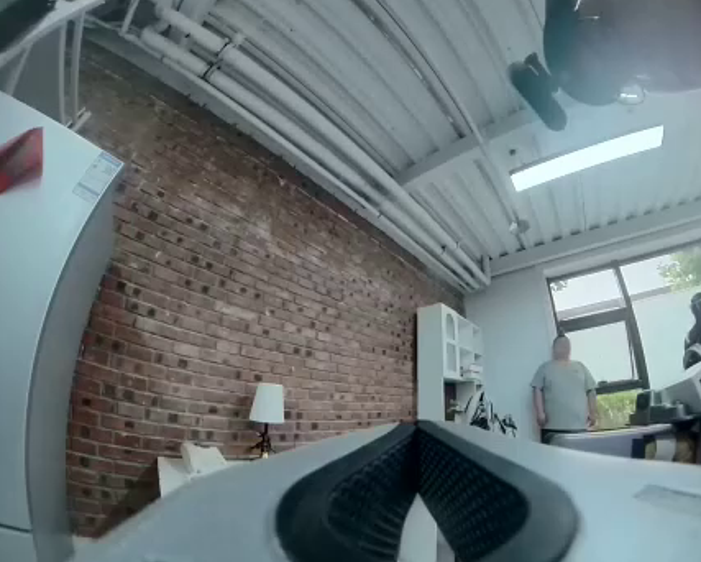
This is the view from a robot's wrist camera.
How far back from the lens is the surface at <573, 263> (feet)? Around 7.4 feet.
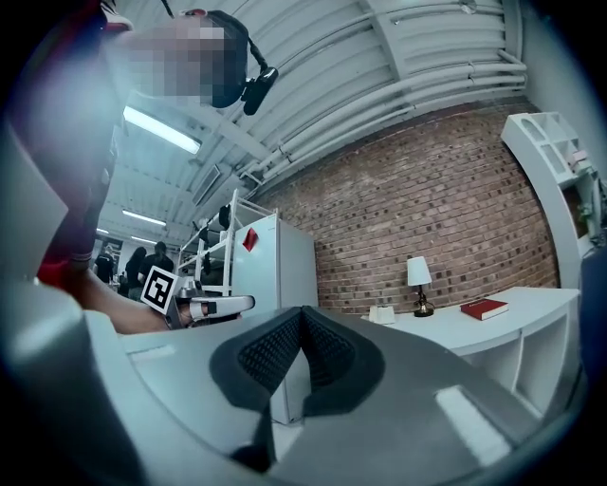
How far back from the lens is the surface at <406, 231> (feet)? Around 3.3 feet.
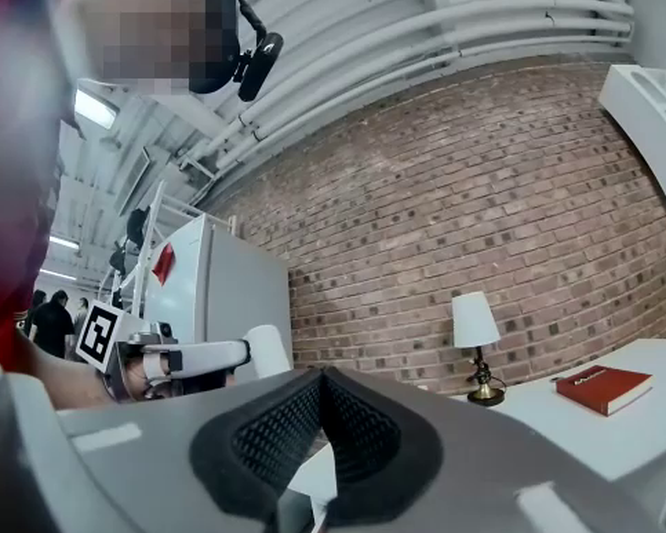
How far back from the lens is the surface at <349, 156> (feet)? Around 4.2 feet.
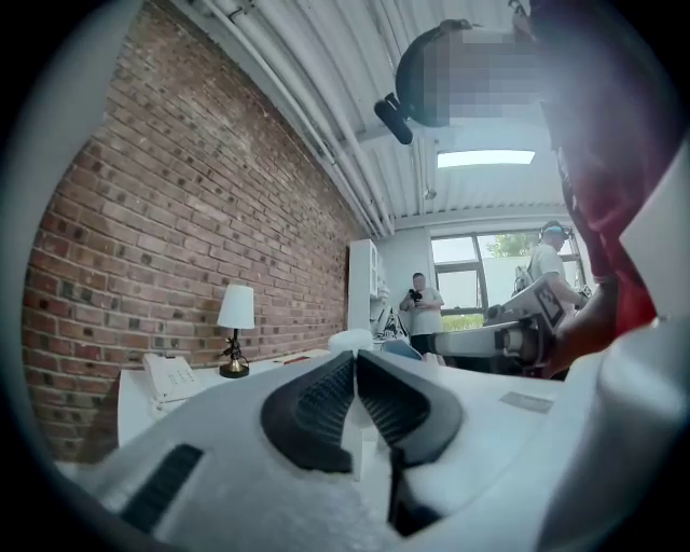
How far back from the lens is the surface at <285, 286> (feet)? Around 3.6 feet.
